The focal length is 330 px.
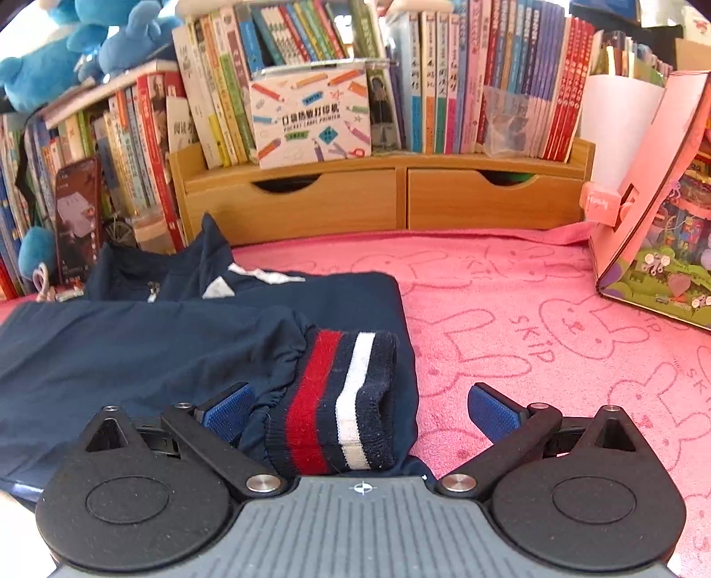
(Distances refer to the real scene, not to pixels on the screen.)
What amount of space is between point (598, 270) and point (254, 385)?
11.95 inches

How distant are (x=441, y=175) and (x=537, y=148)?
0.489ft

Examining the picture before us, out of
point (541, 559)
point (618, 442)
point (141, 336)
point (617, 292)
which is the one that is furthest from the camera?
point (617, 292)

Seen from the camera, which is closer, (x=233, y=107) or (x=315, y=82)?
(x=315, y=82)

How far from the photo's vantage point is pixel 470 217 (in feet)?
1.140

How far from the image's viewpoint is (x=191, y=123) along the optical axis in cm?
33.0

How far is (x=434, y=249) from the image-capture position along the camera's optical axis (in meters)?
0.335

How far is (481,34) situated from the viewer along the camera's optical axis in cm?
26.0

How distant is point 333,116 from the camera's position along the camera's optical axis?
0.287 m

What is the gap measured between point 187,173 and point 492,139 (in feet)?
1.145

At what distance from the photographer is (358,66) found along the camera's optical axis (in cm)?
26.1

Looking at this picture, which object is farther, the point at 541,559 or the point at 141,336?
the point at 141,336

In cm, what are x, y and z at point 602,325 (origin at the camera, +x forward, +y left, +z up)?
(22.5, -19.9, -1.6)

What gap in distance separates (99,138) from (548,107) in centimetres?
58.4

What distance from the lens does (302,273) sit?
26.6 centimetres

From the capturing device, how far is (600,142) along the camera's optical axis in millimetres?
291

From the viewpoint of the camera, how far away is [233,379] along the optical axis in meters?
0.171

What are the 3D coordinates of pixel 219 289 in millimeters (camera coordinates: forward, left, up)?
(251, 116, 14)

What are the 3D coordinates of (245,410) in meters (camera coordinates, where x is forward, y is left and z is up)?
(0.112, 0.043, -0.038)

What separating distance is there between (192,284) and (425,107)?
0.949 ft

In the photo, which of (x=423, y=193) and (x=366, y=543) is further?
(x=423, y=193)

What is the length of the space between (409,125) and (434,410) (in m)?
0.299

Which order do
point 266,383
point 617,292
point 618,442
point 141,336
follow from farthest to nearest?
point 617,292
point 141,336
point 266,383
point 618,442
